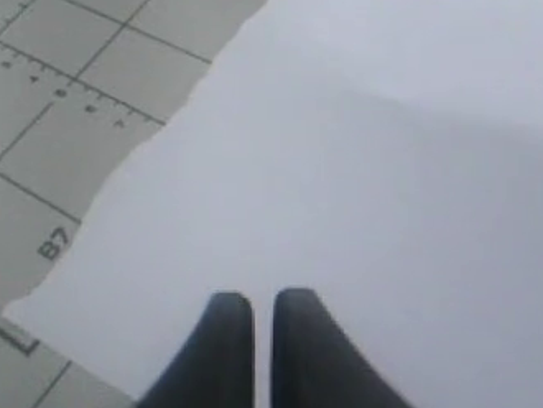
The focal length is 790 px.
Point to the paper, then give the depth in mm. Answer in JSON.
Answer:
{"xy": [430, 171], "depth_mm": 164}

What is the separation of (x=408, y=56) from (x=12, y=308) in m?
0.103

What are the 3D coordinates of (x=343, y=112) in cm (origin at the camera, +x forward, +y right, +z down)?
(17.6, 1.6, -2.0)

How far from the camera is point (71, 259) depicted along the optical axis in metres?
0.170

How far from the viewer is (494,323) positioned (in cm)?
14.7

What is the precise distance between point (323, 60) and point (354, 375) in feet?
0.345

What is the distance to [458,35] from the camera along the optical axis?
182 millimetres

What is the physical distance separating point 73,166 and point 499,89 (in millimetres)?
97

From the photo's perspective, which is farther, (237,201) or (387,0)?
(387,0)

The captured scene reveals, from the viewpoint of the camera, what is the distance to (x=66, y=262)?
17.0 centimetres

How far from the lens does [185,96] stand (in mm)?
188

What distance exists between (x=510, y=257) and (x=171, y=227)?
6.9 centimetres

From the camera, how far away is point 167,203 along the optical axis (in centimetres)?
17.3

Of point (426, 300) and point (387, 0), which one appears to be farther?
point (387, 0)

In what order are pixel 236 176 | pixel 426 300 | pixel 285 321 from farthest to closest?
pixel 236 176 > pixel 426 300 > pixel 285 321

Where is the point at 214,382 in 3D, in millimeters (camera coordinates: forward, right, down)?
(89, -6, 20)

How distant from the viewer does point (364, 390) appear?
0.293 ft

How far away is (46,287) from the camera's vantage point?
0.550 ft
